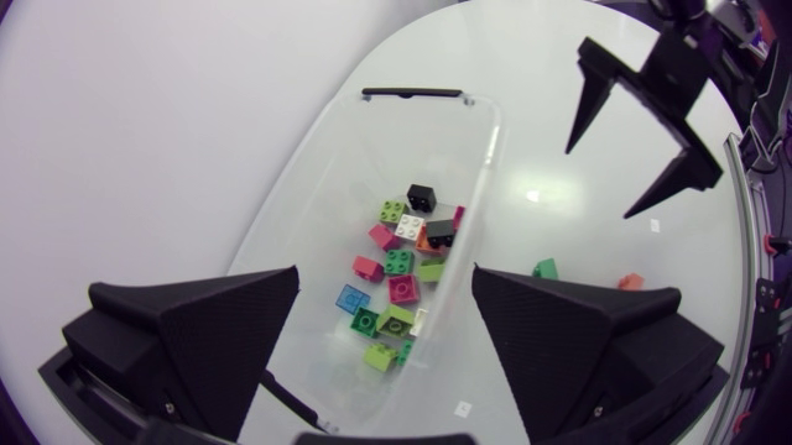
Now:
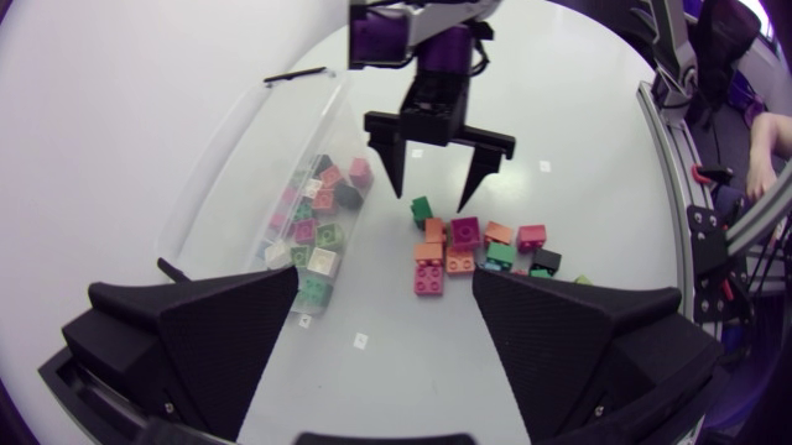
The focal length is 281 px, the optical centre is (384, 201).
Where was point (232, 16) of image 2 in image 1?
[293, 0]
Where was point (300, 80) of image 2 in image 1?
[418, 100]
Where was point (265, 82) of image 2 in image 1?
[363, 93]
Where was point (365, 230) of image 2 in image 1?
hidden
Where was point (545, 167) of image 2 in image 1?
[654, 227]
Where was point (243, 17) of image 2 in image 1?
[306, 2]
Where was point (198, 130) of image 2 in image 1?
[253, 133]
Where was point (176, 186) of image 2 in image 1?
[225, 198]
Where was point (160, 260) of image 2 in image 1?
hidden
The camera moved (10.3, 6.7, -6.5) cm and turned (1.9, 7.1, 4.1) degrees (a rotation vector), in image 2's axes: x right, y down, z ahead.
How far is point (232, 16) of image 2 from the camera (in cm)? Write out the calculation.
In image 1: (293, 0)
Lens distortion: too large to triangulate
Depth ≈ 52.5 cm
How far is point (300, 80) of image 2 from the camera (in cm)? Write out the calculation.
In image 1: (418, 100)
Lens distortion: too large to triangulate
Depth ≈ 32.7 cm
